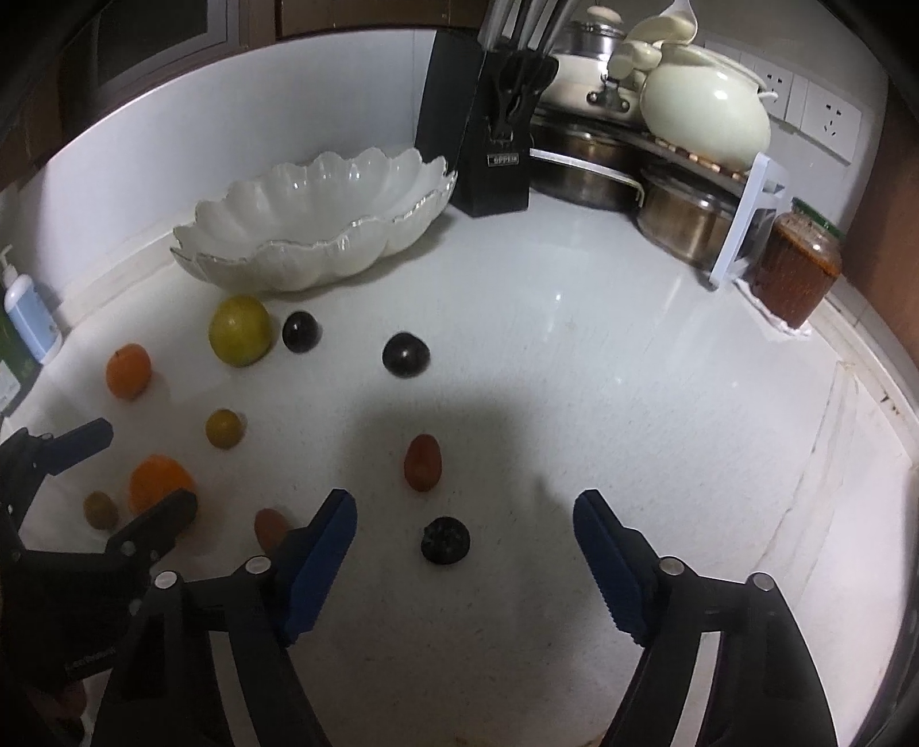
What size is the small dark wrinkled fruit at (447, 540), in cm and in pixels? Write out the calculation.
Physical span ≈ 2.1 cm
Opposite edges: (421, 540), (470, 540)
Apparent span = 470 - 421 = 49 px
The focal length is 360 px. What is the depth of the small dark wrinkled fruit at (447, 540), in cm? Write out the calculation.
Depth = focal length × physical span / apparent span = 360 × 2.1 / 49 = 15.4 cm
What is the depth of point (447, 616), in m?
0.131
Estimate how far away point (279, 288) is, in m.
0.234
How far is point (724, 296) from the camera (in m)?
0.311
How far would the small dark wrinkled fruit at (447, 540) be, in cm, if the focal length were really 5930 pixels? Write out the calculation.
Depth = focal length × physical span / apparent span = 5930 × 2.1 / 49 = 254.1 cm
